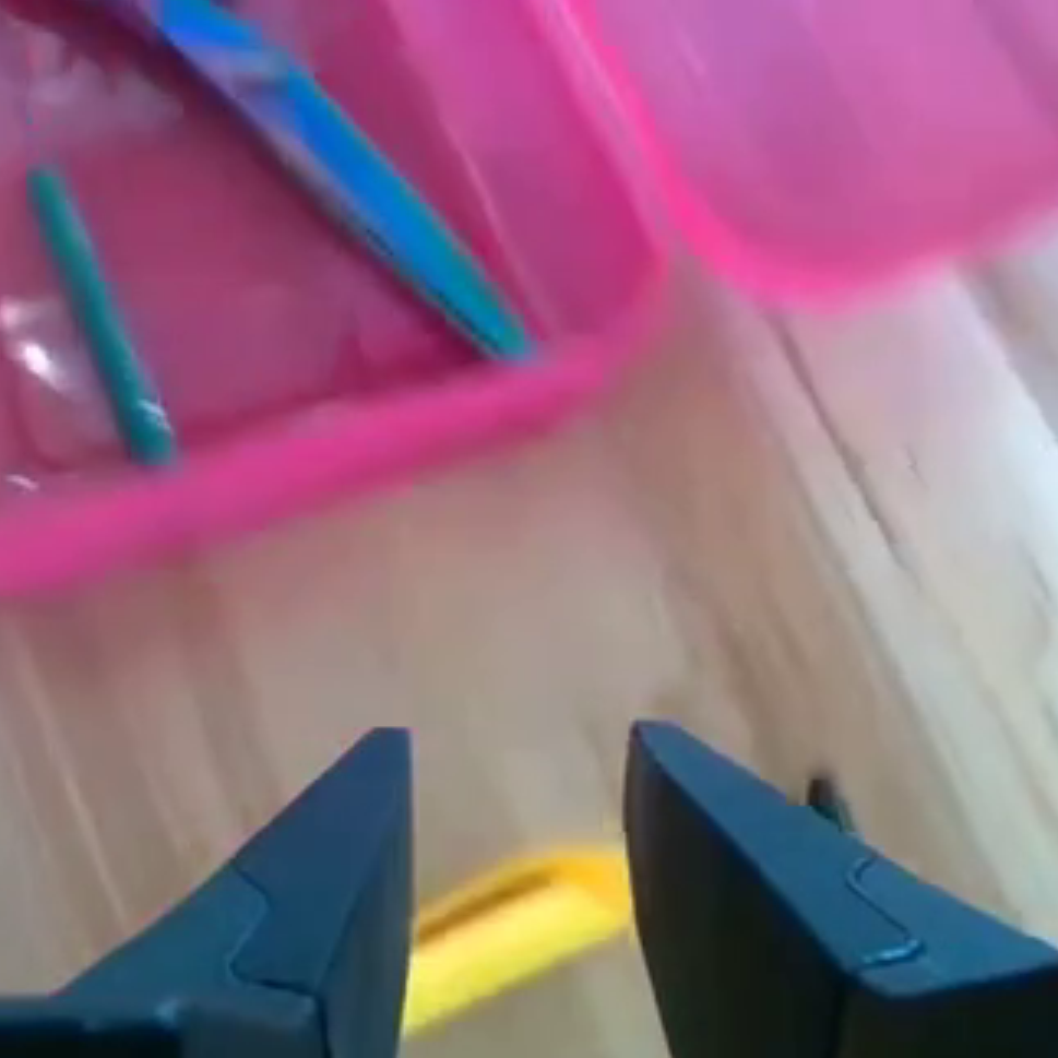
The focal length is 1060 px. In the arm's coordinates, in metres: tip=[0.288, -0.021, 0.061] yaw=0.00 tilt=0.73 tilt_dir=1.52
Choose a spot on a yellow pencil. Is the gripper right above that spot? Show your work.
Yellow pencil: at (499, 928)
Where the gripper would land: (455, 862)
Error right in the picture ≈ 0.006 m
Error up in the picture ≈ -0.011 m
Picture right, in the arm's axes = (cos(yaw), sin(yaw)) = (cos(0.00), sin(0.00)) = (1.000, 0.000)
Picture up, in the arm's axes = (-sin(yaw), cos(yaw)) = (0.000, 1.000)
Move = error right · picture right + error up · picture up = 0.006 · (1.000, 0.000) + (-0.011) · (0.000, 1.000) = (0.006, -0.011) m
New position = tip + move = (0.288, -0.021) + (0.006, -0.011) = (0.294, -0.032) m
Length of the move = √(0.006² + (-0.011)²) = 0.013 m
Lined up (within 0.02 m)? 0.013 < 0.02, so yes
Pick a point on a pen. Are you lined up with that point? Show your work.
Pen: at (96, 312)
Where the gripper would land: (455, 862)
Error right in the picture ≈ -0.067 m
Error up in the picture ≈ 0.098 m
Picture right, in the arm's axes = (cos(yaw), sin(yaw)) = (cos(0.00), sin(0.00)) = (1.000, 0.000)
Picture up, in the arm's axes = (-sin(yaw), cos(yaw)) = (0.000, 1.000)
Move = error right · picture right + error up · picture up = -0.067 · (1.000, 0.000) + 0.098 · (0.000, 1.000) = (-0.067, 0.098) m
New position = tip + move = (0.288, -0.021) + (-0.067, 0.098) = (0.221, 0.077) m
Length of the move = √((-0.067)² + 0.098²) = 0.119 m
Lined up (within 0.02 m)? 0.119 ≥ 0.02, so no
